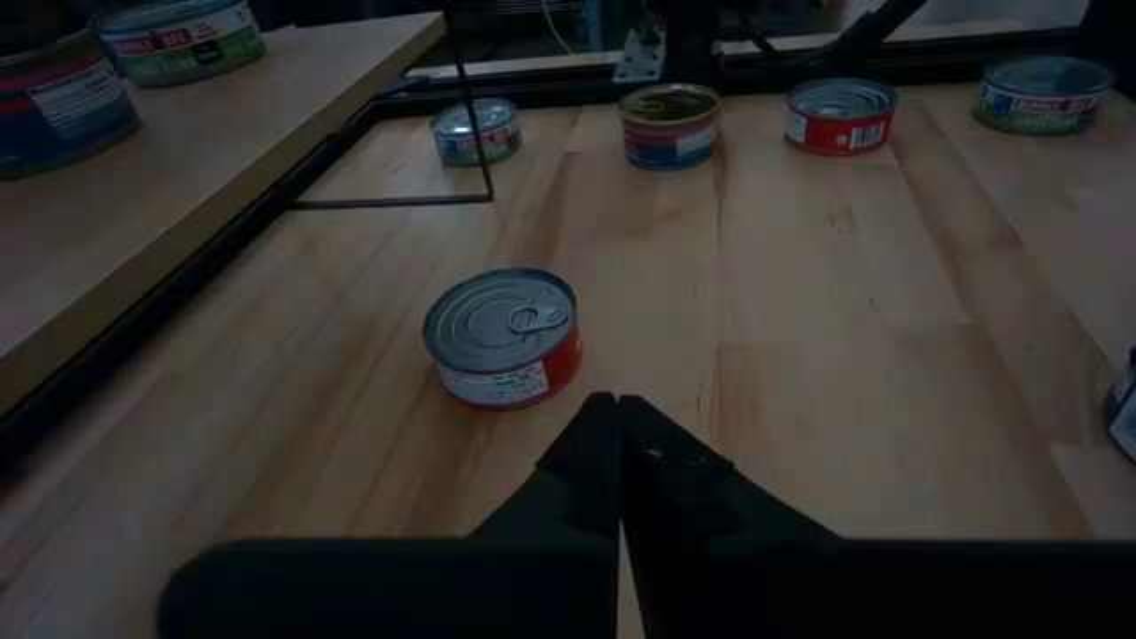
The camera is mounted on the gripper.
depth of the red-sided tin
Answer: approximately 30.3 cm
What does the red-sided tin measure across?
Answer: approximately 7.8 cm
